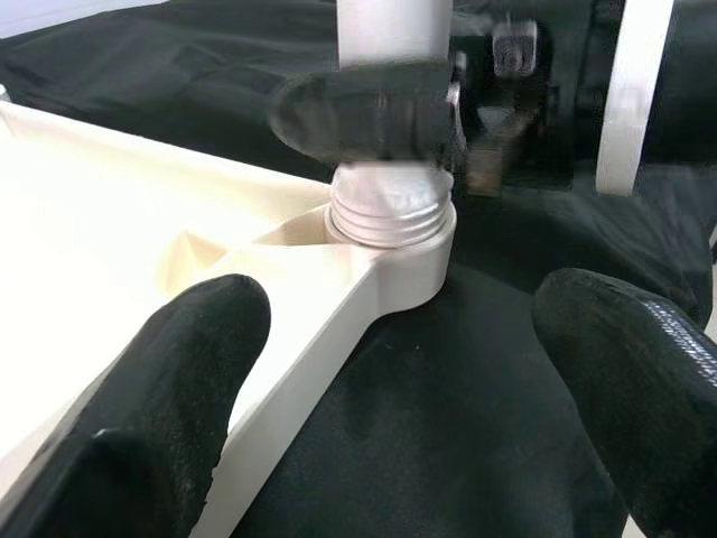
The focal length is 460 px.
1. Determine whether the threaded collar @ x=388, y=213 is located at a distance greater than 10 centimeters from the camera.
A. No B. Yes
B.
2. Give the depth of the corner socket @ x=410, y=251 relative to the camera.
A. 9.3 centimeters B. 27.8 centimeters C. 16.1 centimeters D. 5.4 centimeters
C.
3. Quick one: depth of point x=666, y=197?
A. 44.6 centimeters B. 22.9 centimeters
B.
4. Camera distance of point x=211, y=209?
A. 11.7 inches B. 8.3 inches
B.
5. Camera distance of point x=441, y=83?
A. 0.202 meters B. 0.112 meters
B.
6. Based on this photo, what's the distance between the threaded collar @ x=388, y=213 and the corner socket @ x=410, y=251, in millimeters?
17 millimeters
